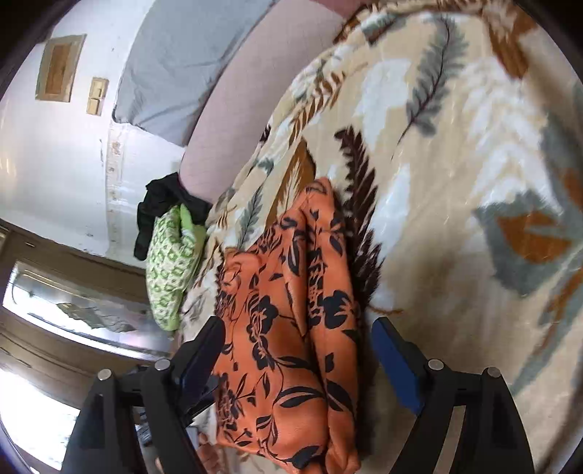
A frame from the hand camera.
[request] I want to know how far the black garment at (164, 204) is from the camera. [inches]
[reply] 26.8 inches.
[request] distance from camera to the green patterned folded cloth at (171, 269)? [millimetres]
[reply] 655 millimetres.
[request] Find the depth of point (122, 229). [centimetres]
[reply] 105.8 centimetres.
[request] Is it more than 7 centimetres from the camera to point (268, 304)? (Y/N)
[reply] Y.
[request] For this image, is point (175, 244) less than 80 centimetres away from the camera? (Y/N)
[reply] Y.
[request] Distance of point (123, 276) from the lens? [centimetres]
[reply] 116.2 centimetres.
